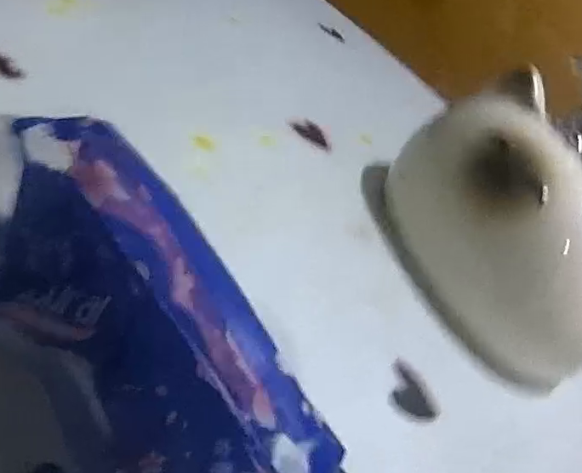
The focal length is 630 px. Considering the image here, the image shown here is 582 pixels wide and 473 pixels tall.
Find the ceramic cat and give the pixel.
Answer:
(522, 241)

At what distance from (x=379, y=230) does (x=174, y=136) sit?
139 millimetres

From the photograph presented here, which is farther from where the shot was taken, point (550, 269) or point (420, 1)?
point (420, 1)

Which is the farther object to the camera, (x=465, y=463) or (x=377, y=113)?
(x=377, y=113)

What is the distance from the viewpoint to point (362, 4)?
132.3 centimetres

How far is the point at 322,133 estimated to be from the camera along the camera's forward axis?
45.8cm

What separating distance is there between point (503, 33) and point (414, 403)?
106.5cm

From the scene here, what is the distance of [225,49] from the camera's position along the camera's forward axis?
48.3cm

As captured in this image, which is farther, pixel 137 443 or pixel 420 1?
pixel 420 1

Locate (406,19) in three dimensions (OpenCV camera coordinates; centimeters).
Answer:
(25.1, -46.0, 127.4)

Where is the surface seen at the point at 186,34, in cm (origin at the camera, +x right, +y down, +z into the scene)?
(-7.5, -15.5, 46.2)

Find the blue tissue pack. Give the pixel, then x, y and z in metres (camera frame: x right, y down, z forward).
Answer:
(148, 326), at (-0.027, 0.017, 0.116)

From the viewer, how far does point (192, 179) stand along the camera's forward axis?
0.320 m

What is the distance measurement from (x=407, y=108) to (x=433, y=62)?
68.2 cm

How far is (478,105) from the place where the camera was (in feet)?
1.148

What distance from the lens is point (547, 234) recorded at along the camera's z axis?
0.296 meters

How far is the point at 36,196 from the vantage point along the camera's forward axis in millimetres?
121

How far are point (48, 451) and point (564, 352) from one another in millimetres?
266

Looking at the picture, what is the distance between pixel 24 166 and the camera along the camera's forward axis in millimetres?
122
